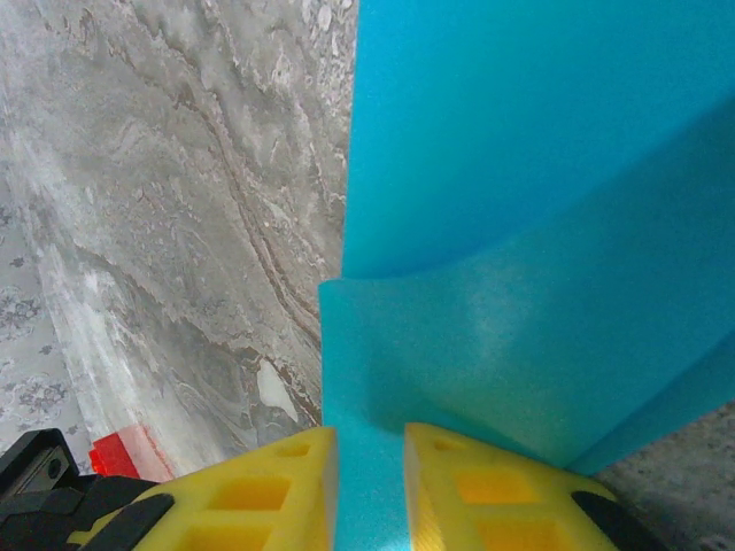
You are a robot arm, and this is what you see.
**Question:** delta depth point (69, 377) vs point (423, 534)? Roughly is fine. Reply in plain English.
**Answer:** It's 51 centimetres farther away.

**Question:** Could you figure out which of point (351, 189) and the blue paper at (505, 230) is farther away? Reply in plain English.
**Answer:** My answer is point (351, 189).

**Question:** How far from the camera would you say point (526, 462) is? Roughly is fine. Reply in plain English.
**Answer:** Depth: 7 centimetres.

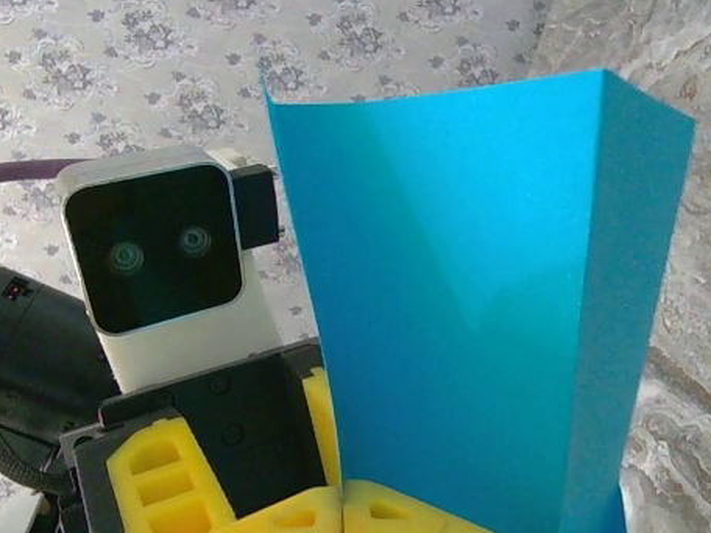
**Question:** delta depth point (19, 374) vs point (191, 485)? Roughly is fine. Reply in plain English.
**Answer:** It's 9 centimetres farther away.

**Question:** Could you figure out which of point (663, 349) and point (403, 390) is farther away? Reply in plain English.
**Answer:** My answer is point (663, 349).

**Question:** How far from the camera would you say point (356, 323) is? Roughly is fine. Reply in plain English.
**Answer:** Depth: 10 centimetres.

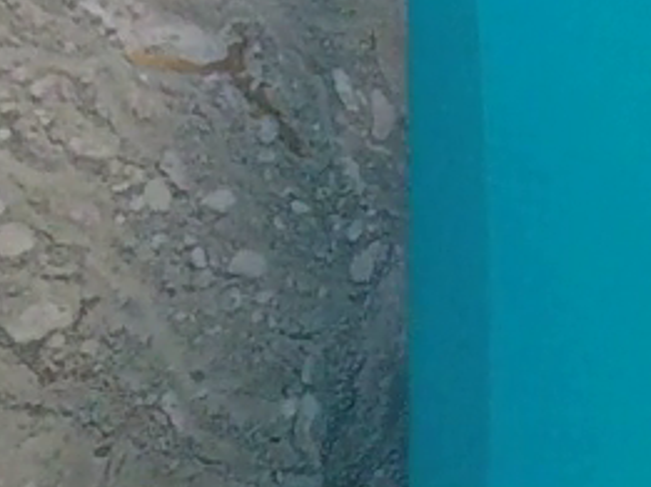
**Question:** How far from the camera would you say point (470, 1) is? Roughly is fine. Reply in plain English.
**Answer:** Depth: 10 centimetres.

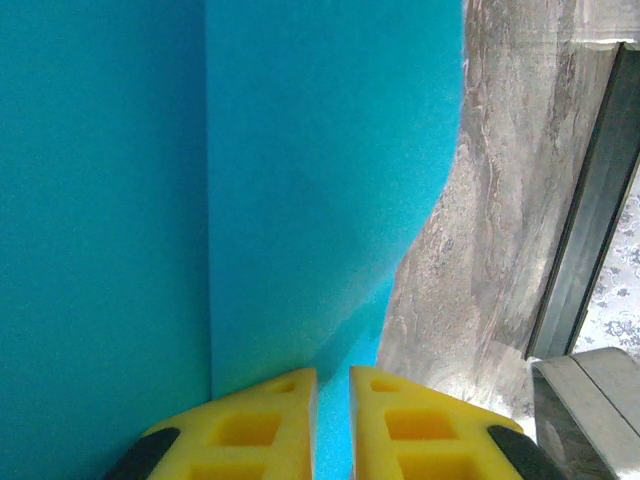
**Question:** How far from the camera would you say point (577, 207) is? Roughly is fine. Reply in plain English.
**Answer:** Depth: 40 centimetres.

